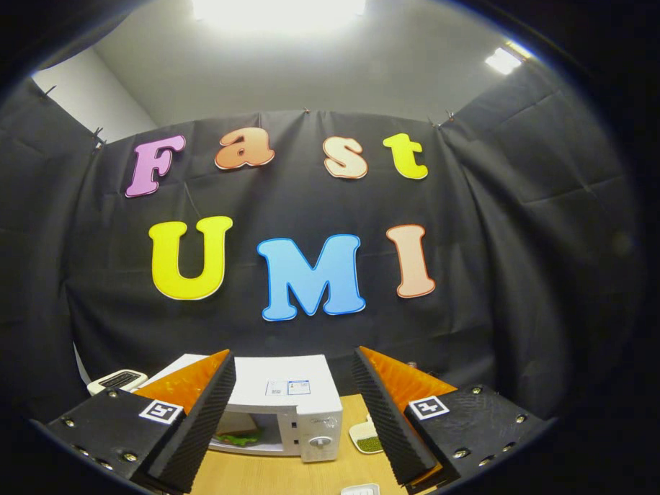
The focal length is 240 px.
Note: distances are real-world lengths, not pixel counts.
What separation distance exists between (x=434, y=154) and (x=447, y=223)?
39.9 cm

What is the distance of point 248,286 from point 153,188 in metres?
0.584

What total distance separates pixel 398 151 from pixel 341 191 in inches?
14.98

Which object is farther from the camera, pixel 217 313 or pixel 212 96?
pixel 212 96

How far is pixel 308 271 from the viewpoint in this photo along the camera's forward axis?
76.7cm

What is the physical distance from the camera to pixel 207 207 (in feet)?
2.348

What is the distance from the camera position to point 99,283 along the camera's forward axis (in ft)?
1.744

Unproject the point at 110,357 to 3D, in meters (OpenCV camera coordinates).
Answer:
(-0.801, 0.479, 0.457)

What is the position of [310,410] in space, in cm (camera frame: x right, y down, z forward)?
(-1.7, 31.9, 30.4)

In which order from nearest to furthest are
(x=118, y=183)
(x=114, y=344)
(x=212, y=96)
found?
(x=114, y=344) < (x=118, y=183) < (x=212, y=96)

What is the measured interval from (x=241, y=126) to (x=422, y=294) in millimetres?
1062

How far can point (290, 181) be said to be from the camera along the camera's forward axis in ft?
2.626

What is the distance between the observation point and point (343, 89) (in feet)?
5.306

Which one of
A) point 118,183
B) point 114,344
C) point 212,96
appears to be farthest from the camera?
point 212,96

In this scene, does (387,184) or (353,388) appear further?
(387,184)

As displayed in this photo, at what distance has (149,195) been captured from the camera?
665mm

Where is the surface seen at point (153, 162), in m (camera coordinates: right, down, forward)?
(-0.706, -0.420, 0.682)

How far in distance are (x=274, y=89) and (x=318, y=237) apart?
1.761 m

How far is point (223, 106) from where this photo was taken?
1593 mm

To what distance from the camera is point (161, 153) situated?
700 mm

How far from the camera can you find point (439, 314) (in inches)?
31.63

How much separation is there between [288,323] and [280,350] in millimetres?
116

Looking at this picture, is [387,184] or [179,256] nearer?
[179,256]
